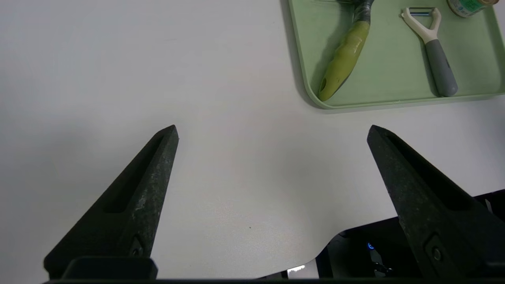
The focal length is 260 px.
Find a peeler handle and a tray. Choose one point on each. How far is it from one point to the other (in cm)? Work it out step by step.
Peeler handle: at (444, 78), depth ≈ 35.6 cm
Tray: at (389, 80), depth ≈ 34.9 cm
Difference across the image ≈ 8.1 cm
Depth difference = 35.6 - 34.9 = 0.7 cm
Straight-line distance = √(difference across the image² + depth difference²) = √(8.1² + 0.7²) = 8.1 cm
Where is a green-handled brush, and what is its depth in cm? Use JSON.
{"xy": [348, 51], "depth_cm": 30.1}
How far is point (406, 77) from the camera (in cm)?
35.9
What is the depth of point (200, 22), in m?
0.287
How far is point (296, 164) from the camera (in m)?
0.293
